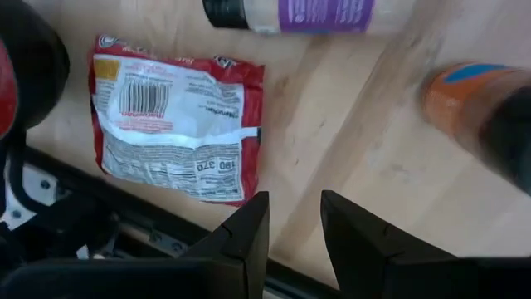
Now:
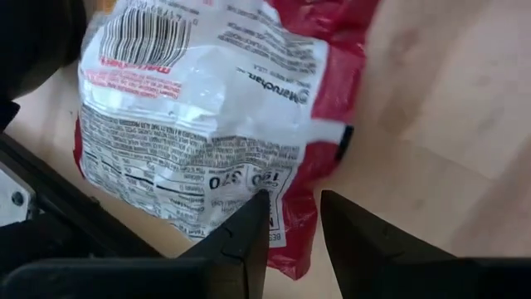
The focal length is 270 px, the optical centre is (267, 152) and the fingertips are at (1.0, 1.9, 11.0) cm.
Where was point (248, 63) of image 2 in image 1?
[204, 101]
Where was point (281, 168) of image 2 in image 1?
[233, 155]
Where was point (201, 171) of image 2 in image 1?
[192, 163]
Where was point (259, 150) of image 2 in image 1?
[220, 149]
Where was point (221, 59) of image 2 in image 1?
[189, 102]
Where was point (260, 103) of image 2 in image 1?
[215, 122]
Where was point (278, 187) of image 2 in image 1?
[235, 166]
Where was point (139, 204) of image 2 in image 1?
[157, 183]
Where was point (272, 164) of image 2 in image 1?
[228, 154]
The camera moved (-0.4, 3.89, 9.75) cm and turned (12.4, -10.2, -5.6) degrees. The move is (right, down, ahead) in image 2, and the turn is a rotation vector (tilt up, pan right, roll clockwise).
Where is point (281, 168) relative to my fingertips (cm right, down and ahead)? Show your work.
Match in image 1: (233, 155)
Lens distortion: small
Corrected for the turn = (233, 155) rotated by (-12.4, 10.2, 5.6) degrees = (278, 213)
Disparity in y = 213 - 168 = 45 px
Pixels from centre = 213 - 152 = 61 px
Depth = (focal length * move down - pixels from centre * move ahead) / disparity = (270 * 3.89 - 61 * 9.75) / 45 = (1050.3 - 594.75) / 45 = 455.55 / 45 = 10.1 cm
Right of the camera = (x - centre x) * depth / focal length = (281 - 267) * 10.1 / 270 = 0.5 cm
Down from the camera = (y - centre y) * depth / focal length = (168 - 152) * 10.1 / 270 = 0.6 cm
From the fingertips = (right, down, depth) - fingertips = (0.5, 0.6, 10.1) - (1.0, 1.9, 11.0) = (-0.5, -1.3, -0.9) cm
Between the fingers? maybe
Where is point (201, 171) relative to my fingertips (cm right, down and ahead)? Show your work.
Match in image 1: (192, 163)
Lens distortion: small
Corrected for the turn = (192, 163) rotated by (-12.4, 10.2, 5.6) degrees = (237, 217)
Disparity in y = 217 - 171 = 46 px
Pixels from centre = 217 - 152 = 65 px
Depth = (focal length * move down - pixels from centre * move ahead) / disparity = (270 * 3.89 - 65 * 9.75) / 46 = (1050.3 - 633.75) / 46 = 416.55 / 46 = 9.1 cm
Right of the camera = (x - centre x) * depth / focal length = (201 - 267) * 9.1 / 270 = -2.2 cm
Down from the camera = (y - centre y) * depth / focal length = (171 - 152) * 9.1 / 270 = 0.6 cm
From the fingertips = (right, down, depth) - fingertips = (-2.2, 0.6, 9.1) - (1.0, 1.9, 11.0) = (-3.2, -1.3, -1.9) cm
Between the fingers? no
